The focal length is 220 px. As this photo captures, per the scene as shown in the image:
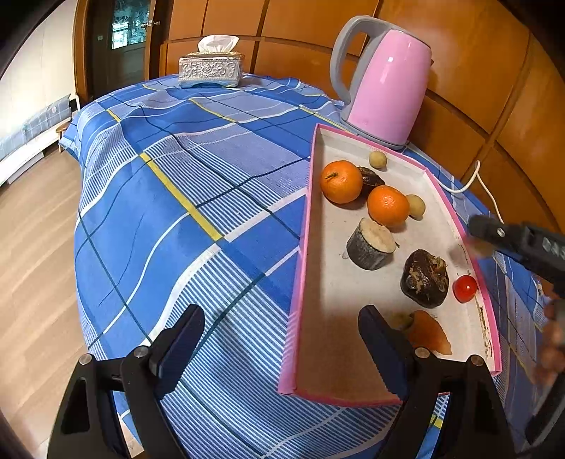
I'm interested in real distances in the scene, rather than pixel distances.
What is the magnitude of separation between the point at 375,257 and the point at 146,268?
172 mm

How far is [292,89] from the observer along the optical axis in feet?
1.581

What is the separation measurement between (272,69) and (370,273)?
0.729 meters

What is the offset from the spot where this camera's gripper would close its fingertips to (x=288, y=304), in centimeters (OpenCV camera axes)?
(0.5, 0.0, -0.4)

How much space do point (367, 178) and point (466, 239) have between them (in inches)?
5.30

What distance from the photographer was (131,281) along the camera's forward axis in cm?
15.4

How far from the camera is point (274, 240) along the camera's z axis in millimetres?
154

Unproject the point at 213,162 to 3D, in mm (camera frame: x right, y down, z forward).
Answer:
(-69, -85, 202)

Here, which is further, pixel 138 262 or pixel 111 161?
pixel 111 161

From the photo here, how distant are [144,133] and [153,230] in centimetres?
18.4

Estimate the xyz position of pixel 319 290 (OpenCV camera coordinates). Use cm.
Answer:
(2.5, 2.9, 13.5)

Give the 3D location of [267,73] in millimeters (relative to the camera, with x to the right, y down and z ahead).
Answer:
(-44, -584, 564)

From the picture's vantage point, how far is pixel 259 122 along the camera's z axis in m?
0.298

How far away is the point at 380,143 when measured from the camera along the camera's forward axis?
12.84 inches

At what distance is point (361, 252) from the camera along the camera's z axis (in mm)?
145

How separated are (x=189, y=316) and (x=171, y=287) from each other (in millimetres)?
53

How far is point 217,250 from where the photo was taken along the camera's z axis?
141mm

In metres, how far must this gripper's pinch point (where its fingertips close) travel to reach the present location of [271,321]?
0.014

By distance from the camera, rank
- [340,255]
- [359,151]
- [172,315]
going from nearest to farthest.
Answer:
[172,315] → [340,255] → [359,151]

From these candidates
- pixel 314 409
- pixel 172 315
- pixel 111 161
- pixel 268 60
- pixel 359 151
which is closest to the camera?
pixel 314 409

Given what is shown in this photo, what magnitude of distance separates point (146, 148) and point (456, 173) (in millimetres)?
628

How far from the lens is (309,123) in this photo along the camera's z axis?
323mm

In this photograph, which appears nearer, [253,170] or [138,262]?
[138,262]

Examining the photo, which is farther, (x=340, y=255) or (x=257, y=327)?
(x=340, y=255)

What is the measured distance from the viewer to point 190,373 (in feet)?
0.351

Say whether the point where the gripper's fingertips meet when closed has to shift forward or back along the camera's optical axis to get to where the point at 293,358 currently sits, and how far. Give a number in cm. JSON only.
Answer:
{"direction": "back", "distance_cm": 4.9}

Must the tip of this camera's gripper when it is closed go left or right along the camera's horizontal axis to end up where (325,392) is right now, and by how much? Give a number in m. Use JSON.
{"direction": "right", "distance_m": 0.024}
